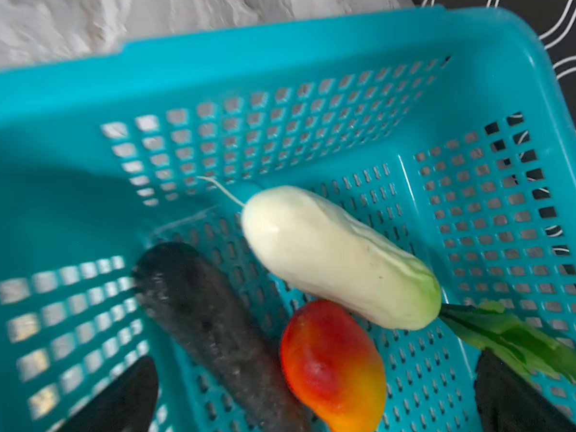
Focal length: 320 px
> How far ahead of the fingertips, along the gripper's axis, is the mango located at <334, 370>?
4.6 centimeters
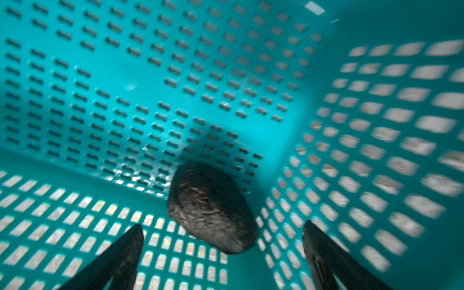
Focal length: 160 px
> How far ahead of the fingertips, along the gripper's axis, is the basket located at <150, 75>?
7.1 centimeters
